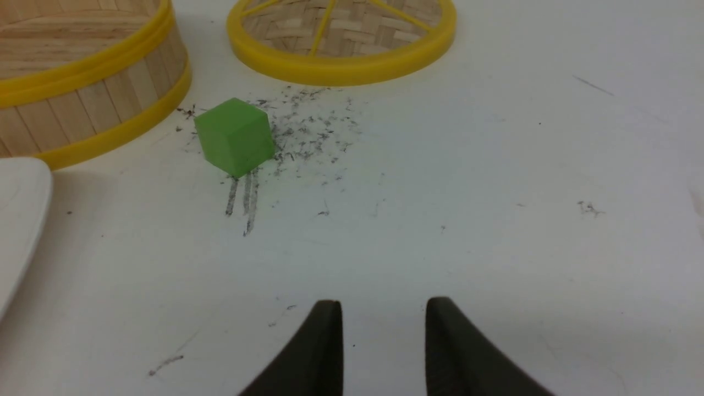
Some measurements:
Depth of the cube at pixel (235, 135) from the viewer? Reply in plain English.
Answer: The camera sees the cube at pixel (235, 135) at a depth of 0.32 meters.
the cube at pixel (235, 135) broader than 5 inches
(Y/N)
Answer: N
